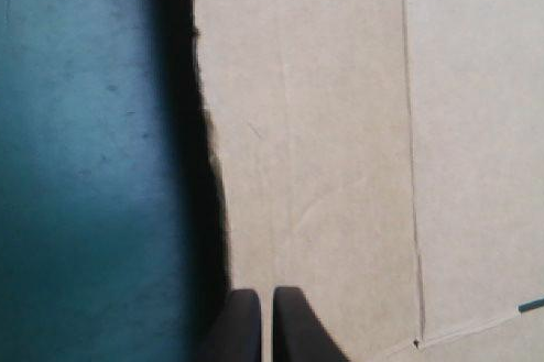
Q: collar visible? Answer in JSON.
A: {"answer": false}
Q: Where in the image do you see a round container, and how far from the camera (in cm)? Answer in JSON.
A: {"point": null, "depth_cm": null}
